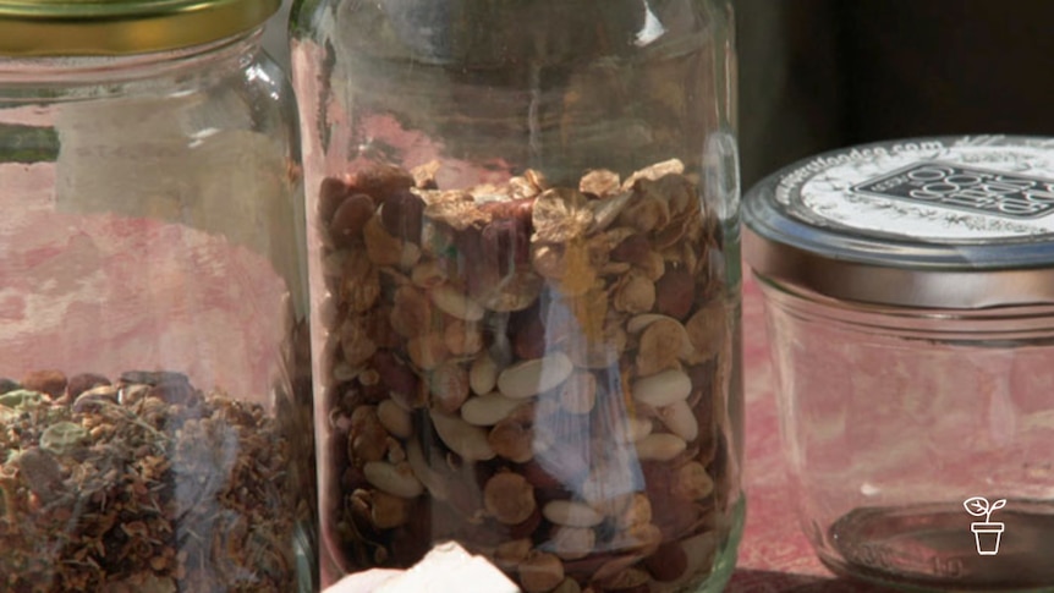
Depth to the dried seed at 534,375, please. (in millimeters) A rough figure will do. Reply in plain English.
The dried seed at 534,375 has a depth from the camera of 504 mm.
Let me check the distance from the dried seed at 534,375 to the spot at 532,62. (in millimeters) A rough figure will do. Reply in plain English.
Taking depth into account, the dried seed at 534,375 and the spot at 532,62 are 61 mm apart.
How far away does the spot at 571,402 sit from the point where this was shot (millimeters)? A rough figure will do. Reply in plain English.
The distance from the camera to the spot at 571,402 is 509 mm.
